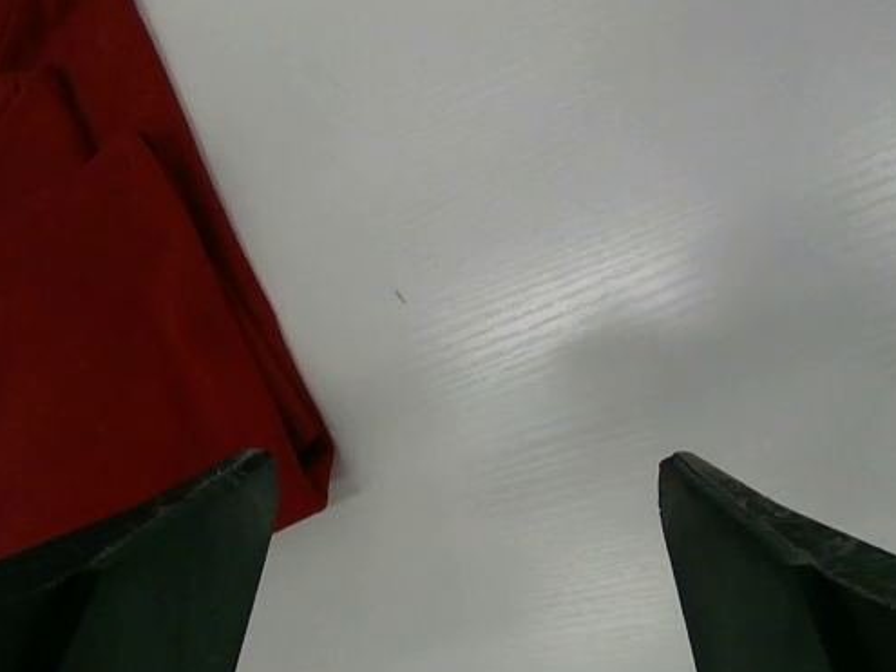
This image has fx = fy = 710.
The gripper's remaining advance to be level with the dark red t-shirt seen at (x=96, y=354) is 13 cm.
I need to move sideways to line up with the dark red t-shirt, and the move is 17 cm to the left.
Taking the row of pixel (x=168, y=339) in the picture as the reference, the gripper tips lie below it.
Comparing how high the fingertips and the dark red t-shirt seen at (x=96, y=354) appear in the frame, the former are lower.
